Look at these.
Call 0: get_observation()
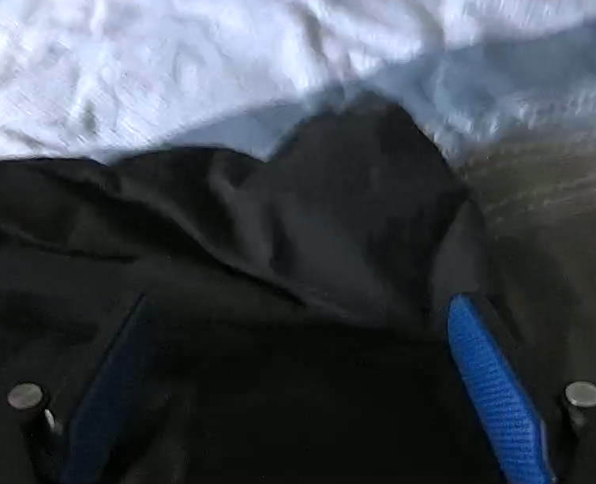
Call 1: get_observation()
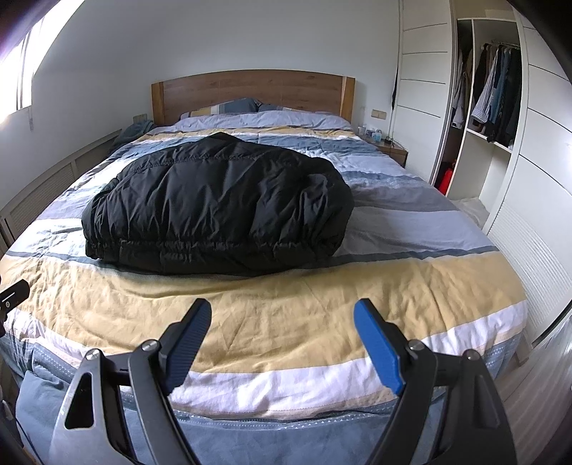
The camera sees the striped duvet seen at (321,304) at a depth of 32.5 cm.
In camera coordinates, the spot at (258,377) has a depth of 23.0 cm.
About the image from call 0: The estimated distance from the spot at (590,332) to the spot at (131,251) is 18.7 cm.
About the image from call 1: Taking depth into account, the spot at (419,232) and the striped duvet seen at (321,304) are 34.7 cm apart.
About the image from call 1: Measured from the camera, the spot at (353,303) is 32.5 cm away.
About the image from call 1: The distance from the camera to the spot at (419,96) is 132.0 cm.
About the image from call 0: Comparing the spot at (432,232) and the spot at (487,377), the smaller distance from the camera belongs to the spot at (487,377).
